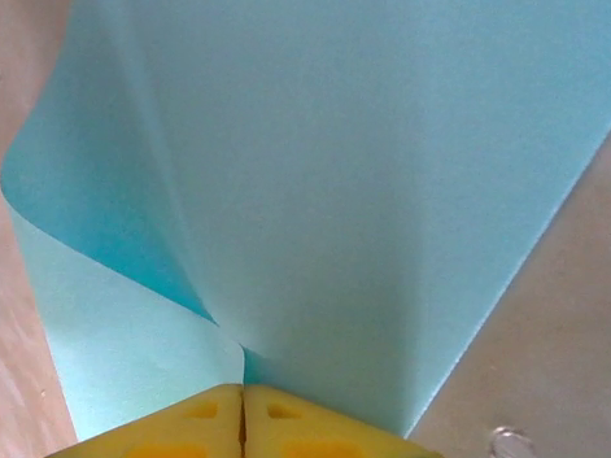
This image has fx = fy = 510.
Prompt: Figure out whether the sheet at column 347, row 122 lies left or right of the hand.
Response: right

